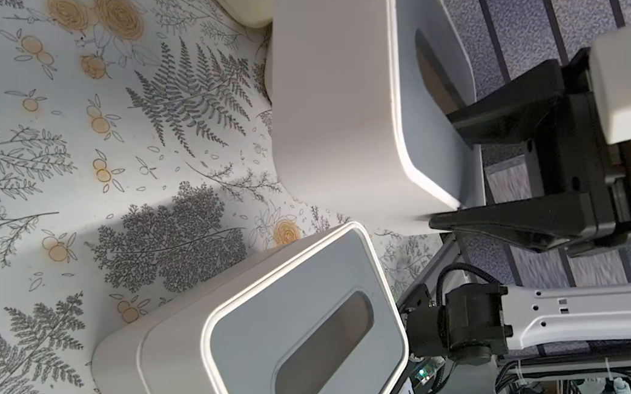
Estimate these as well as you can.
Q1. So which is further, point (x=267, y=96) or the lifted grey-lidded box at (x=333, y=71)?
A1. point (x=267, y=96)

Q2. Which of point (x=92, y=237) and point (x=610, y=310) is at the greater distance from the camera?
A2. point (x=610, y=310)

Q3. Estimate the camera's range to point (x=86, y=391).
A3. 26.3cm

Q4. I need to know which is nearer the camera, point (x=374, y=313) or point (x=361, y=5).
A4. point (x=361, y=5)

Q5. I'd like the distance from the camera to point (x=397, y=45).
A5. 16.1cm

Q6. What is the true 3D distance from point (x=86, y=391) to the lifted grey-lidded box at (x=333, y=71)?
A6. 23.9cm

